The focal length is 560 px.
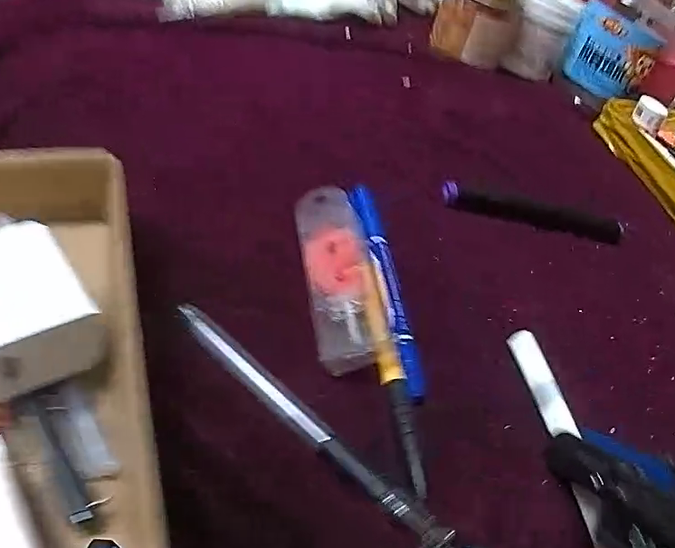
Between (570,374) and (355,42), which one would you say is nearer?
(570,374)

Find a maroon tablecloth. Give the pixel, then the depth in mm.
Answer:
[262, 75], 419 mm

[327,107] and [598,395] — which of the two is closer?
[598,395]

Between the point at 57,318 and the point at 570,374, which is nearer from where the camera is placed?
the point at 57,318

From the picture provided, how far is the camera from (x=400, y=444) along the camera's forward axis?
213 mm

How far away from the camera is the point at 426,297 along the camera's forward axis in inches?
11.07

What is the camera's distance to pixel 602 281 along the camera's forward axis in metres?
0.35

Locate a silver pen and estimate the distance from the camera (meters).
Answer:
(272, 401), 0.210 meters

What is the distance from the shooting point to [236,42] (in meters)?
0.46

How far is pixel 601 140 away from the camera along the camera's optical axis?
0.54m

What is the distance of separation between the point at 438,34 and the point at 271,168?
0.34 m

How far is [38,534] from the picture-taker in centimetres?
14.2

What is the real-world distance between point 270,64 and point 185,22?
0.12m

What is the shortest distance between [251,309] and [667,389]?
249 millimetres

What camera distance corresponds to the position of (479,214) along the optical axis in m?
0.35

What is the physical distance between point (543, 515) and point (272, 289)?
15.7cm

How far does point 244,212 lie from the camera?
292 millimetres

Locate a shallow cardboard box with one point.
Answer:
(122, 286)

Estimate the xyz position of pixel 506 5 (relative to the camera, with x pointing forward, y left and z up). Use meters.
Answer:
(0.515, -0.175, 0.287)

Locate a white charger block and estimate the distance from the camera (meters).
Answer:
[14, 311], 0.159 meters

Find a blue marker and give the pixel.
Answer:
[390,292]

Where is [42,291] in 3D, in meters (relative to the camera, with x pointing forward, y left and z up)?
(0.167, 0.097, -0.002)
